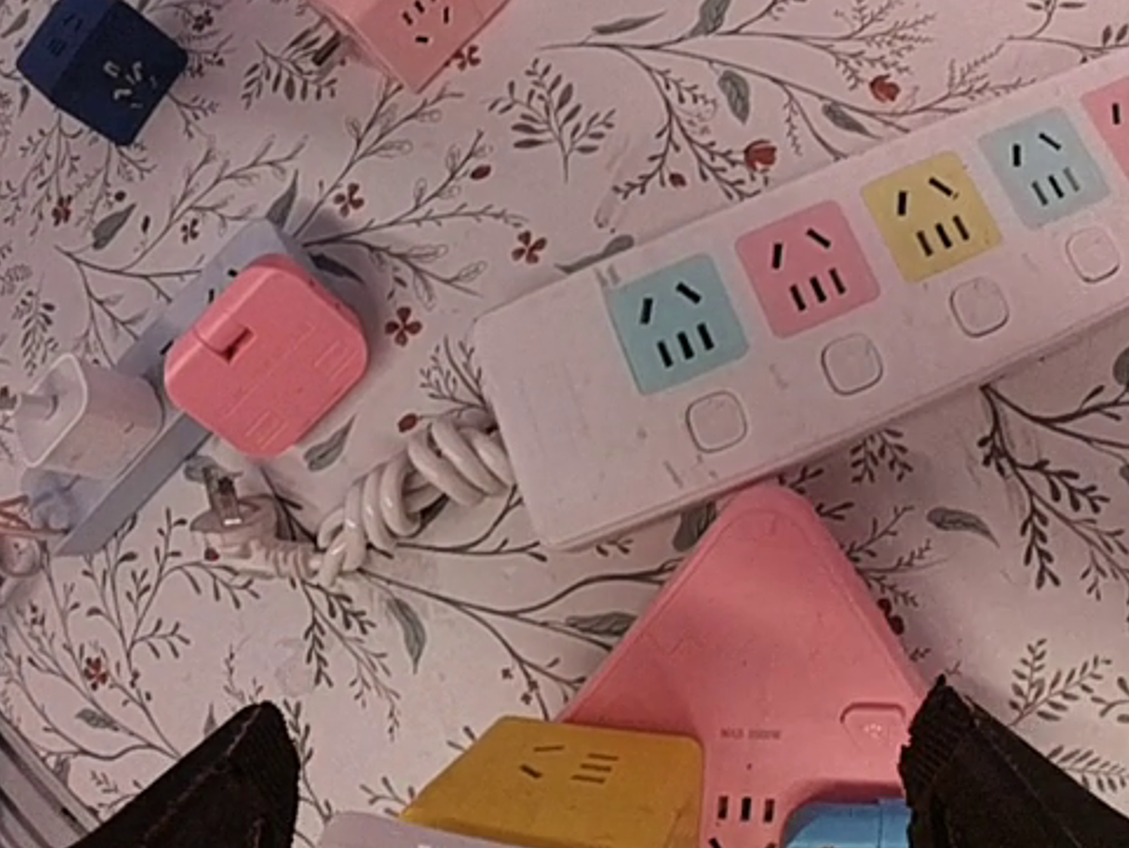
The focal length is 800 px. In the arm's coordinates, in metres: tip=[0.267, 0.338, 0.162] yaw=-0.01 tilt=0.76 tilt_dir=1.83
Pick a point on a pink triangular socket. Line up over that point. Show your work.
Pink triangular socket: at (775, 677)
Going straight down, the gripper lands at: (705, 658)
Offset right in the picture ≈ 0.018 m
Offset up in the picture ≈ -0.006 m
Picture right, in the arm's axes = (cos(yaw), sin(yaw)) = (cos(-0.01), sin(-0.01)) = (1.000, -0.010)
Picture up, in the arm's axes = (-sin(yaw), cos(yaw)) = (0.010, 1.000)
Move = offset right × picture right + offset up × picture up = 0.018 × (1.000, -0.010) + (-0.006) × (0.010, 1.000) = (0.018, -0.006) m
New position = tip + move = (0.267, 0.338) + (0.018, -0.006) = (0.285, 0.332) m
Length of the move = √(0.018² + (-0.006)²) = 0.019 m
Lined up to begin with (within 0.02 m)? 0.019 < 0.02, so yes
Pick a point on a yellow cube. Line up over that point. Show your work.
Yellow cube: at (587, 797)
Going straight down, the gripper lands at: (705, 658)
Offset right in the picture ≈ -0.023 m
Offset up in the picture ≈ -0.028 m
Picture right, in the arm's axes = (cos(yaw), sin(yaw)) = (cos(-0.01), sin(-0.01)) = (1.000, -0.010)
Picture up, in the arm's axes = (-sin(yaw), cos(yaw)) = (0.010, 1.000)
Move = offset right × picture right + offset up × picture up = -0.023 × (1.000, -0.010) + (-0.028) × (0.010, 1.000) = (-0.023, -0.028) m
New position = tip + move = (0.267, 0.338) + (-0.023, -0.028) = (0.244, 0.310) m
Length of the move = √((-0.023)² + (-0.028)²) = 0.036 m
Lined up to begin with (within 0.02 m)? 0.036 ≥ 0.02, so no
